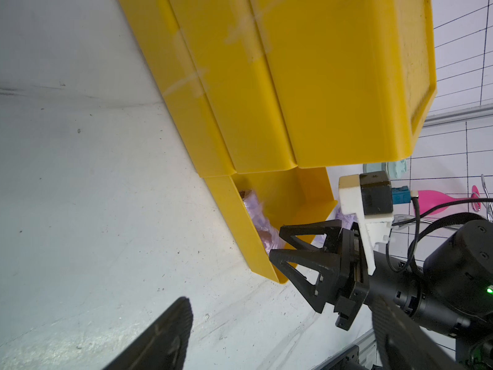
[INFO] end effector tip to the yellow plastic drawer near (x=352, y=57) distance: 0.115 m
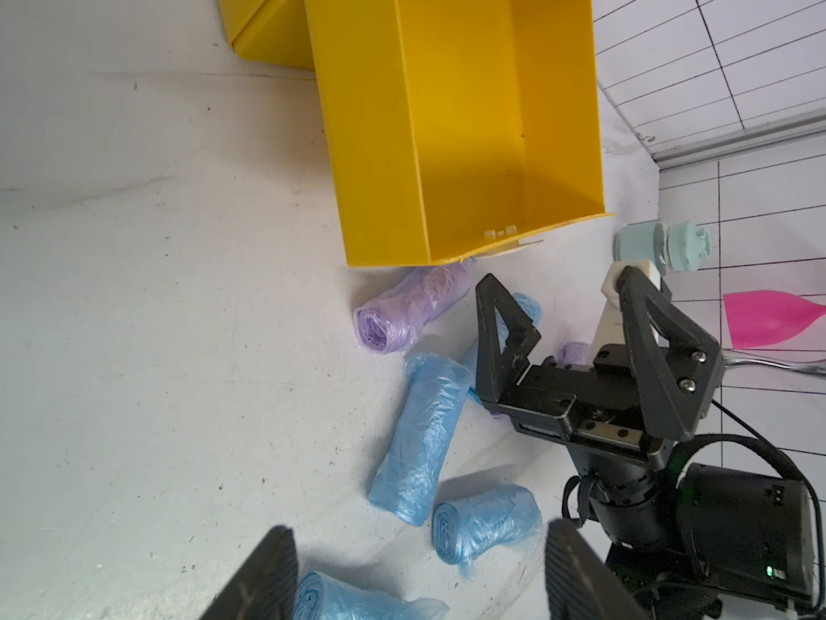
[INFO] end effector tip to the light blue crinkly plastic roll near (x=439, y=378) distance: 0.225 m
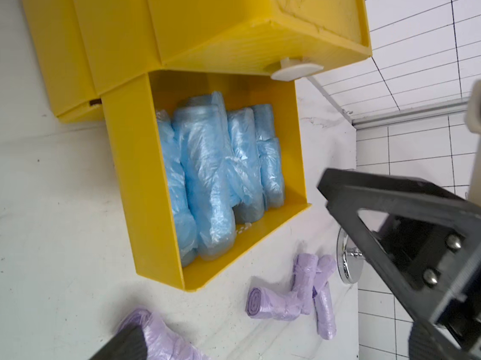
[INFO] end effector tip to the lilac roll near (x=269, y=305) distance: 0.352 m
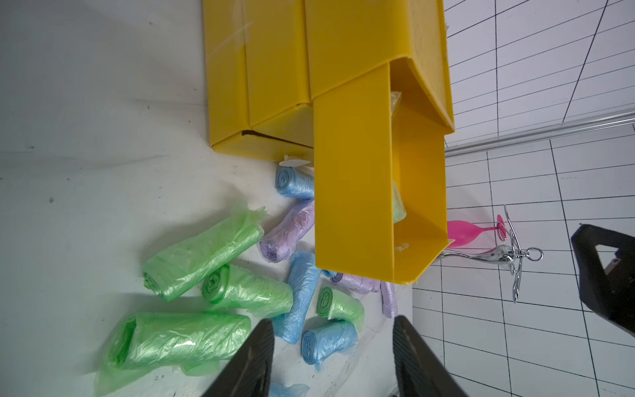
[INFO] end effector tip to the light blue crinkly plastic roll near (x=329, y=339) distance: 0.292 m
